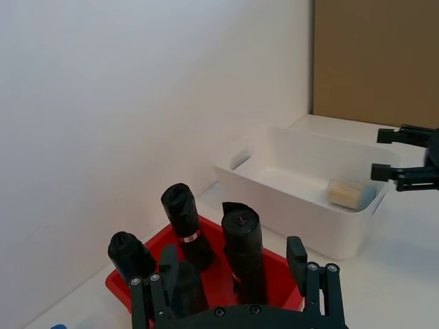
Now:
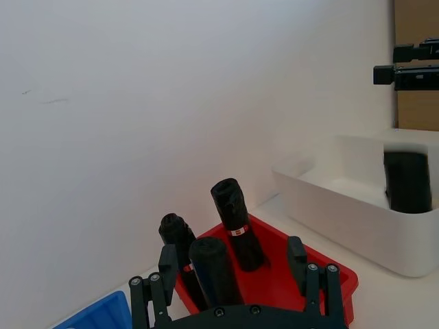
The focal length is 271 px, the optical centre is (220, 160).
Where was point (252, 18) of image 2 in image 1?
[190, 0]
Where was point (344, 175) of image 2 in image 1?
[275, 163]
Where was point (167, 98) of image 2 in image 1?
[96, 90]
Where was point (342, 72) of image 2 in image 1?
[272, 62]
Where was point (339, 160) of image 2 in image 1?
[271, 150]
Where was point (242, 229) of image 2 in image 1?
[195, 234]
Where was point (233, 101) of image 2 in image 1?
[171, 91]
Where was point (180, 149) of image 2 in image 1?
[115, 148]
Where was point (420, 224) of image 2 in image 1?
[355, 220]
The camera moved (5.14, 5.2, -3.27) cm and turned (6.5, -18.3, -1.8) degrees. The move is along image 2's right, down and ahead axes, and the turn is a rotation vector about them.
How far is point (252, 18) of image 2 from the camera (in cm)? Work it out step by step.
Same point in image 1: (190, 0)
Lens distortion: small
Without the rotation = (190, 0) rotated by (-6.5, 18.3, 1.8) degrees = (281, 37)
Parallax in x = 281 - 252 = 29 px
Pixels from centre = 281 - 220 = 61 px
Depth = (focal length × move right - pixels from centre × move ahead) / parallax = (271 × 5.14 - 61 × (-3.27)) / 29 = (1392.94 - (-199.47)) / 29 = 1592.41 / 29 = 54.9 cm
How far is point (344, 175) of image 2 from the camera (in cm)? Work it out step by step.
Same point in image 1: (275, 163)
Lens distortion: small
Without the rotation = (275, 163) rotated by (-6.5, 18.3, 1.8) degrees = (375, 200)
Parallax in x = 375 - 344 = 31 px
Pixels from centre = 375 - 220 = 155 px
Depth = (focal length × move right - pixels from centre × move ahead) / parallax = (271 × 5.14 - 155 × (-3.27)) / 31 = (1392.94 - (-506.85)) / 31 = 1899.79 / 31 = 61.3 cm
